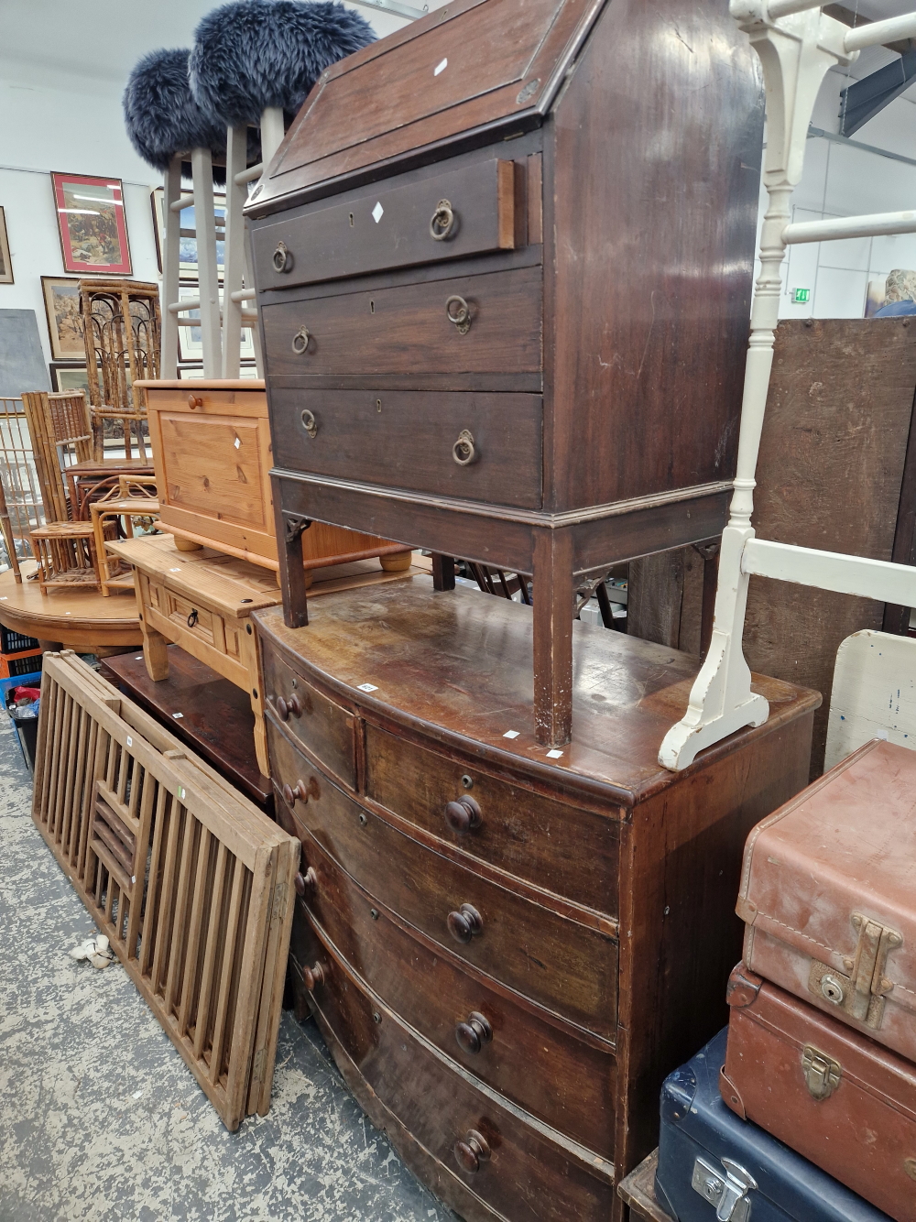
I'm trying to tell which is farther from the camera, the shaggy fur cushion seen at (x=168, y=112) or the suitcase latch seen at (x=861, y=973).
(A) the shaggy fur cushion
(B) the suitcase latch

A

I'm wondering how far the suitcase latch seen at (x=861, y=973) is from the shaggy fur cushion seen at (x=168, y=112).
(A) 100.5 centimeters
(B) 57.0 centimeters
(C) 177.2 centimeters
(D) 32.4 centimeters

C

